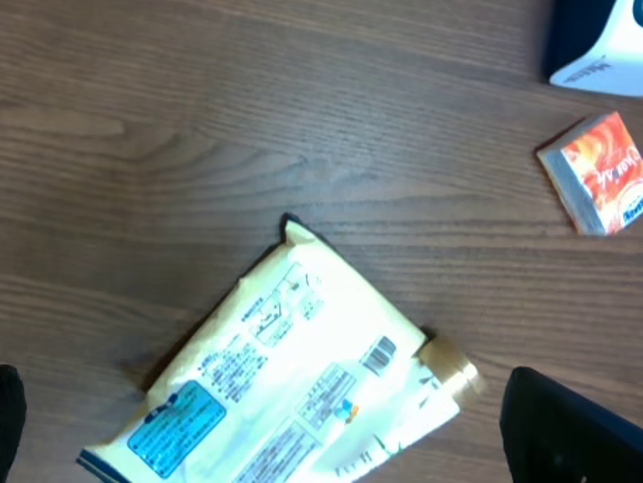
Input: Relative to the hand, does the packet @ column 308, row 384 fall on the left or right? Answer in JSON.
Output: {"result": "right"}
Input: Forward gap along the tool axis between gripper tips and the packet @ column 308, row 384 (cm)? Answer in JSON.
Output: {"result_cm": 16.1}
